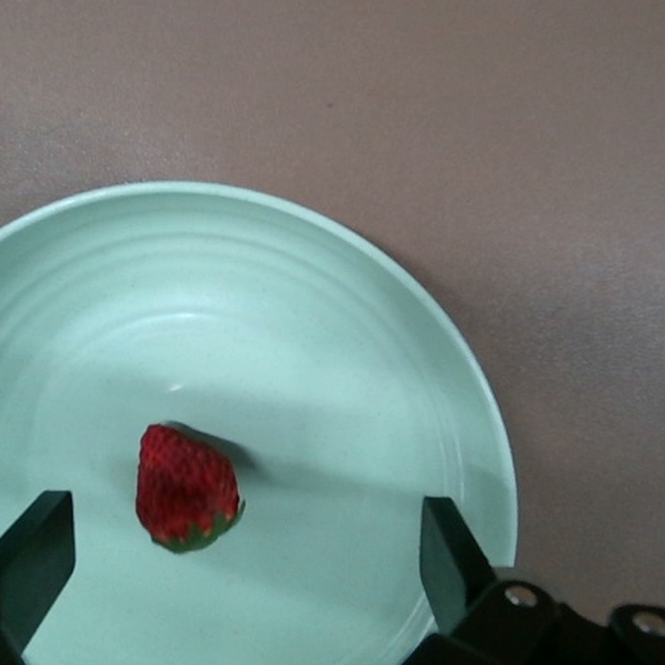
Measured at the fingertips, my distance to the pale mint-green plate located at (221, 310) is 6.6 centimetres.
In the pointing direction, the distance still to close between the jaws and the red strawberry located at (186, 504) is 0.8 centimetres.
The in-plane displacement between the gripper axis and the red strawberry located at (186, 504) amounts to 1.8 centimetres to the left and 0.4 centimetres up.
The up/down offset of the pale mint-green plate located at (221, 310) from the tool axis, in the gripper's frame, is 5.8 centimetres up.
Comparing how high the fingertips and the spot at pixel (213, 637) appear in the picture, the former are higher.
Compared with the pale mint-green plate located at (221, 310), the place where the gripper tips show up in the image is lower.
